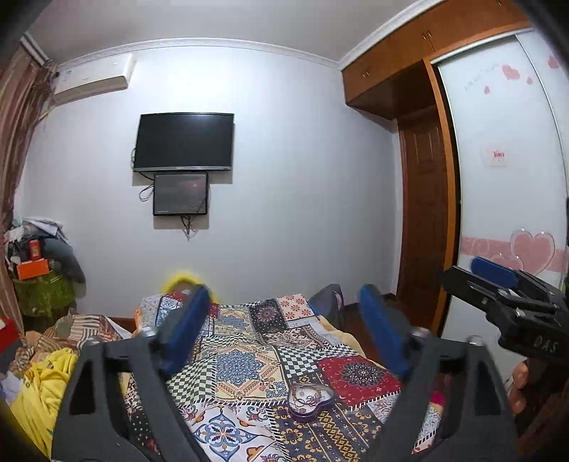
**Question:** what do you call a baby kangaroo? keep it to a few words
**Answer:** a joey

**Question:** What's the camera depth reading for the wooden door at (x=423, y=220)? Answer in a sentence.
**Answer:** Seen from the camera, the wooden door at (x=423, y=220) lies at a depth of 1.80 m.

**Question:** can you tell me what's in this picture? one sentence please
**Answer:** a gripper with blue-tipped fingers is held over a colourful patchwork cloth with a small container on it, in a room with two screens on a pale wall, an air conditioner and wooden cabinets.

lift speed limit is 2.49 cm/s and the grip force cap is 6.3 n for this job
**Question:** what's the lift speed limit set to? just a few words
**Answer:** 2.49 cm/s

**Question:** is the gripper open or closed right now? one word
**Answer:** open

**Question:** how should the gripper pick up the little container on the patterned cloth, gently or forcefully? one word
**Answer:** gently

